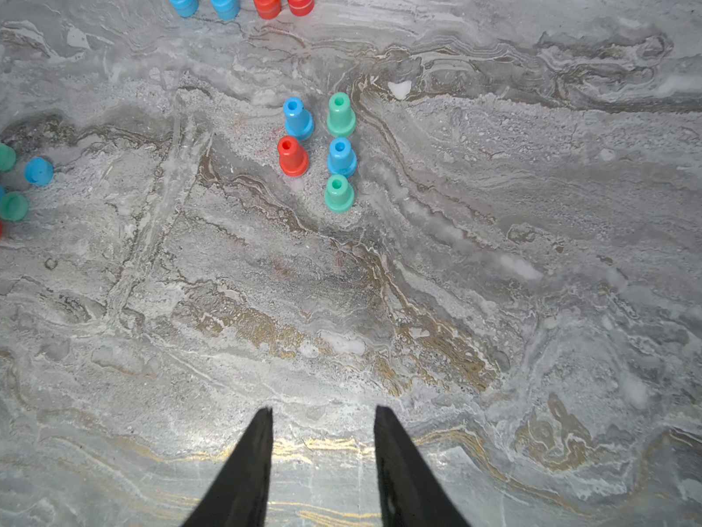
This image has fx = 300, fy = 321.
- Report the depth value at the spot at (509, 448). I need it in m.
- 0.237 m
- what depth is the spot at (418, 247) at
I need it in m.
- 0.258 m
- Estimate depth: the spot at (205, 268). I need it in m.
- 0.261 m
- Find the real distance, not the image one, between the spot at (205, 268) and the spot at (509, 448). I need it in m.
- 0.283 m
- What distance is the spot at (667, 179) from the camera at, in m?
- 0.258 m
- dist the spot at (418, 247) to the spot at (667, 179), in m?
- 0.202 m
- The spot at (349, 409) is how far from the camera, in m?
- 0.244 m
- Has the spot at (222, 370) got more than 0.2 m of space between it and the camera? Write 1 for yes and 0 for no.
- 1
